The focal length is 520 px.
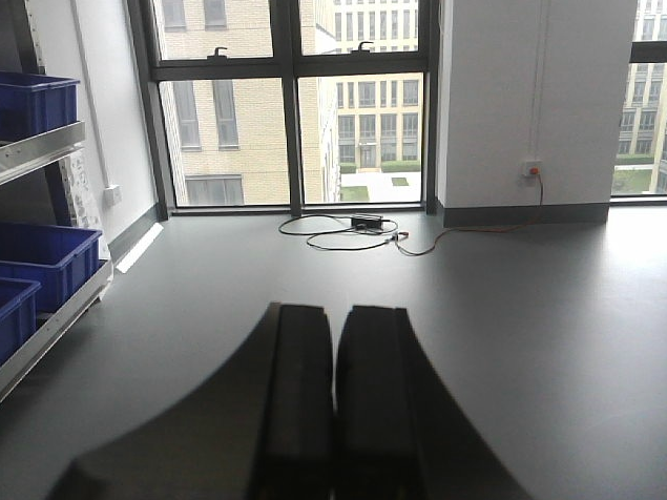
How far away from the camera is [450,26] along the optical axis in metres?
2.540

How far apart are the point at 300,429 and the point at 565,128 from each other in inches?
115.81

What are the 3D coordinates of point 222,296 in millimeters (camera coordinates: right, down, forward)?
(-453, 190, 2107)

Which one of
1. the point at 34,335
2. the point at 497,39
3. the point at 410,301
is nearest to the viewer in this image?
the point at 34,335

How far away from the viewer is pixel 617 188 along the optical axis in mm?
3119

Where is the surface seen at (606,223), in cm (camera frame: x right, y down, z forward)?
(145.0, -14.5, 279.6)

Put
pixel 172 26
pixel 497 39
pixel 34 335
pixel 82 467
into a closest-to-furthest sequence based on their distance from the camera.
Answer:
pixel 82 467
pixel 34 335
pixel 497 39
pixel 172 26

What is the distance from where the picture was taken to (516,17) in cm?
249.1

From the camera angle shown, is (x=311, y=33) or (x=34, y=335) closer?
(x=34, y=335)

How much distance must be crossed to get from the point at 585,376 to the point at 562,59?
5.529ft

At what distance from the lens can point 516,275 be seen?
2.233m

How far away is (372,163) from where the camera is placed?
119.53 inches

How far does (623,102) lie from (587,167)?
0.360 meters

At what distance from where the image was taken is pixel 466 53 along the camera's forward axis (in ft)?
8.370

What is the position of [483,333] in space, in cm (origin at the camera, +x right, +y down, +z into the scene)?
(51.9, 28.7, 182.0)

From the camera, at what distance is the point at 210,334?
184.1 centimetres

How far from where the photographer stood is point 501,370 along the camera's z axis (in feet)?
5.346

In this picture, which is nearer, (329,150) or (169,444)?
(169,444)

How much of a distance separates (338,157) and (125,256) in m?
1.302

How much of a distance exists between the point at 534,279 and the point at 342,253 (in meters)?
0.850

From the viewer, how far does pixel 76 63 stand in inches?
84.72

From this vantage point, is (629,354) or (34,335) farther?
(629,354)

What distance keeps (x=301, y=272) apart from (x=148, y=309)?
2.171ft
